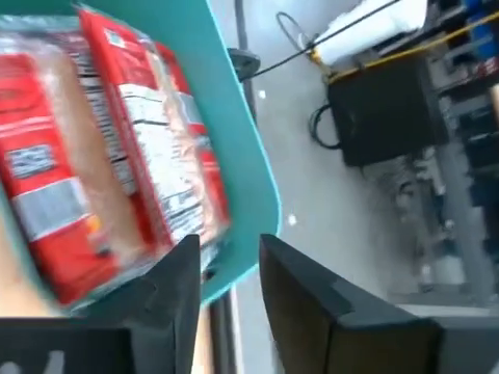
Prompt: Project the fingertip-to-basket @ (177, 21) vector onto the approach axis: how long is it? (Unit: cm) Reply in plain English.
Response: I'd say 22.5 centimetres.

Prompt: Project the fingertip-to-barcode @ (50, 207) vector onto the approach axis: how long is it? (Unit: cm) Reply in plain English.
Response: I'd say 8.8 centimetres.

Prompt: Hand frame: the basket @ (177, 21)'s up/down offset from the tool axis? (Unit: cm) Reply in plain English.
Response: Shift 9.1 centimetres up to line up.

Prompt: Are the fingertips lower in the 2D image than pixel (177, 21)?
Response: Yes.

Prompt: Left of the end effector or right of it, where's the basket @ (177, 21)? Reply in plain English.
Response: Looks like left.

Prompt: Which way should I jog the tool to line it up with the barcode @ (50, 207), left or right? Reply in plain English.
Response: Going by the photo, left.

